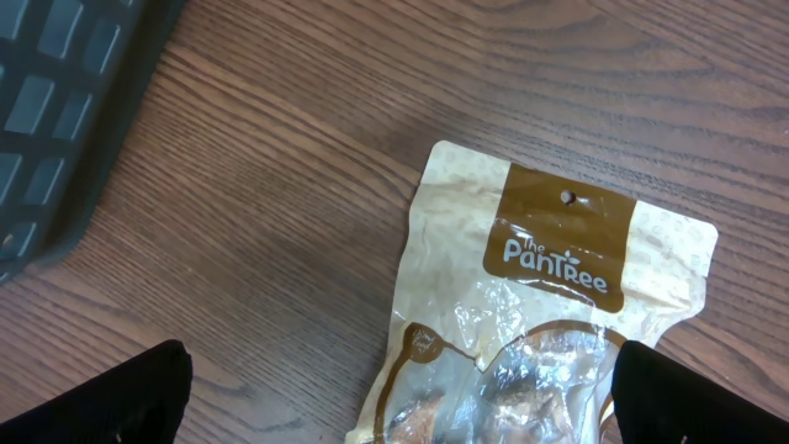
Prompt: From the wrist camera, does the Pantree snack bag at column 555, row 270 show up left or right of the gripper?
Response: Right.

